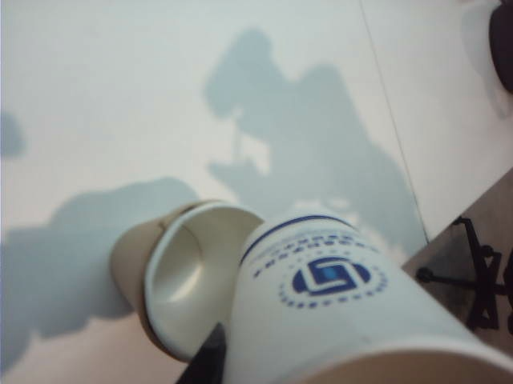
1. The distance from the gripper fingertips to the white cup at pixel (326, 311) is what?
3.1cm.
